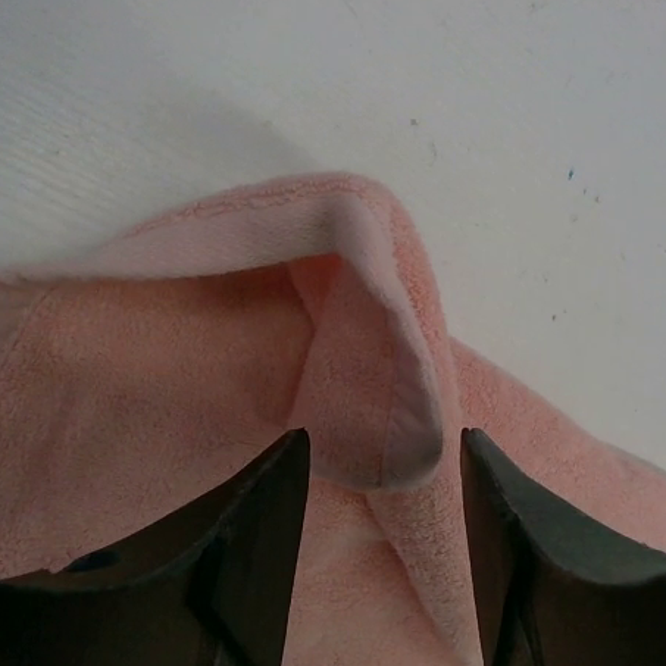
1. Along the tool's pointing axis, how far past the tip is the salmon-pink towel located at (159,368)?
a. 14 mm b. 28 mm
b
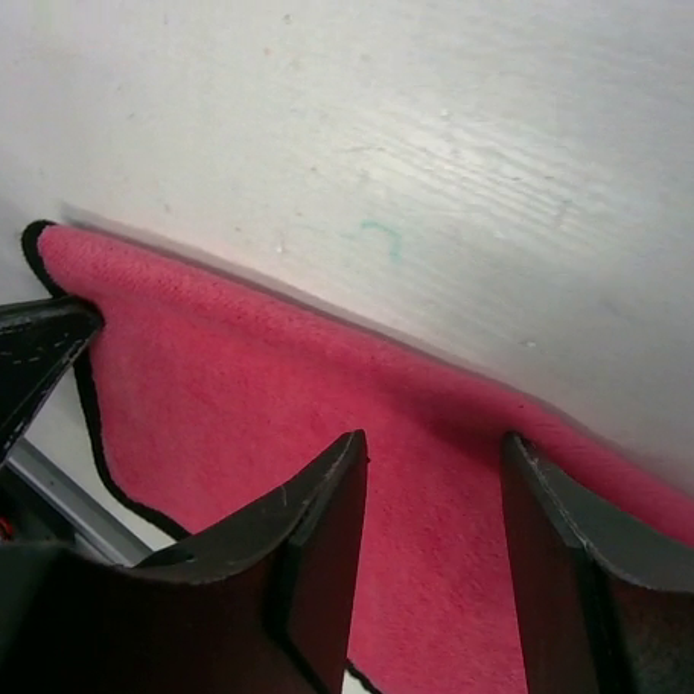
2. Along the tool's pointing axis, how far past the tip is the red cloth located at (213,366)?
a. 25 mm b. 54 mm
b
